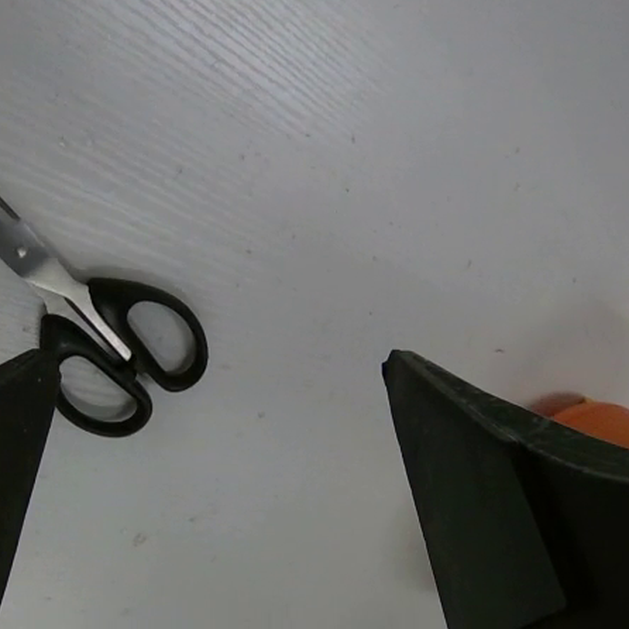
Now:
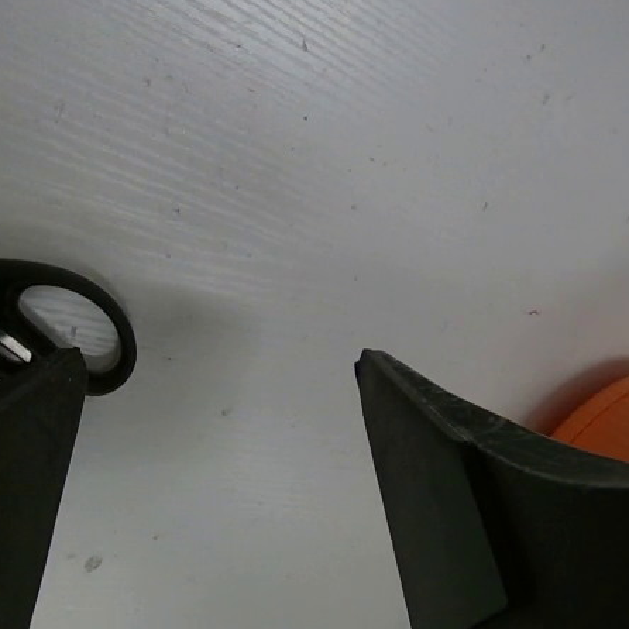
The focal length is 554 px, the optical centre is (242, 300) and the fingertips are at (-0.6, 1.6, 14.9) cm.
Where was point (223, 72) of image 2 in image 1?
[295, 153]
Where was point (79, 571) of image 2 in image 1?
[128, 545]
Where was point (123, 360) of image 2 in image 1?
[196, 364]
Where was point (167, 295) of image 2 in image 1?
[233, 316]
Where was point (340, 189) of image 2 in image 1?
[366, 244]
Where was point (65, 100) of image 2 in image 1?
[183, 165]
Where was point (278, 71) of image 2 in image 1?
[332, 155]
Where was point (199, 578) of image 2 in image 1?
[219, 561]
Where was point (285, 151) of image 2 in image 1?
[331, 213]
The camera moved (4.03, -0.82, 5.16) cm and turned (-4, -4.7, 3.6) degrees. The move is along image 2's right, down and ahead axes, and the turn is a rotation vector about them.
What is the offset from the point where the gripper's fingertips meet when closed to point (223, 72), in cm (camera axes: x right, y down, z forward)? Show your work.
Same point in image 1: (295, 153)
Lens distortion: small
Without the rotation = (295, 153) rotated by (4, 4.7, -3.6) degrees = (332, 104)
Disparity in x = 332 - 223 = 109 px
Pixels from centre = 332 - 242 = 90 px
Depth = (focal length * move right - pixels from centre * move ahead) / disparity = (554 * 4.03 - 90 * 5.16) / 109 = (2232.62 - 464.4) / 109 = 1768.22 / 109 = 16.2 cm
Right of the camera = (x - centre x) * depth / focal length = (223 - 242) * 16.2 / 554 = -0.6 cm
Down from the camera = (y - centre y) * depth / focal length = (72 - 300) * 16.2 / 554 = -6.7 cm
Offset = (right, down, depth) - fingertips = (-0.6, -6.7, 16.2) - (-0.6, 1.6, 14.9) = (0.0, -8.3, 1.3) cm
Between the fingers? no
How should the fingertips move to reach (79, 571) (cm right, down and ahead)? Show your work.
Same point in image 1: (128, 545)
Lens distortion: small
Without the rotation = (128, 545) rotated by (4, 4.7, -3.6) degrees = (191, 502)
Disparity in x = 191 - 79 = 112 px
Pixels from centre = 191 - 242 = -51 px
Depth = (focal length * move right - pixels from centre * move ahead) / disparity = (554 * 4.03 - (-51) * 5.16) / 112 = (2232.62 - (-263.16)) / 112 = 2495.78 / 112 = 22.3 cm
Right of the camera ~ -6.6 cm
Down from the camera ~ 11.0 cm
Offset = (right, down, depth) - fingertips = (-6.6, 11.0, 22.3) - (-0.6, 1.6, 14.9) = (-6.0, 9.4, 7.4) cm
Between the fingers? no
